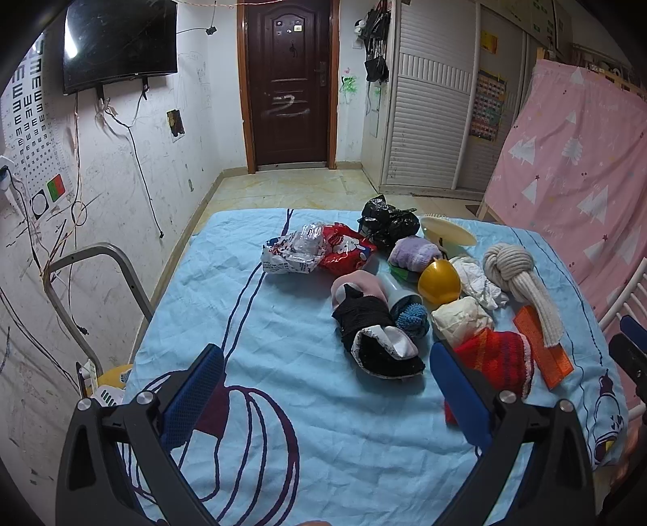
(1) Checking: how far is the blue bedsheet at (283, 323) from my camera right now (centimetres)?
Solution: Around 20.8 cm
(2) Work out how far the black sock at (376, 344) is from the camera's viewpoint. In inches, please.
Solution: Around 6.4 in
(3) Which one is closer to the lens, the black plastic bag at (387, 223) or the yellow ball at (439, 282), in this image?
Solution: The yellow ball
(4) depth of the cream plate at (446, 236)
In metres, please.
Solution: Around 0.275 m
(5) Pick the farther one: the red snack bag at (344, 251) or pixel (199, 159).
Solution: Pixel (199, 159)
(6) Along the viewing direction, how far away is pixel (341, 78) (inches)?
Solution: Around 69.0 in
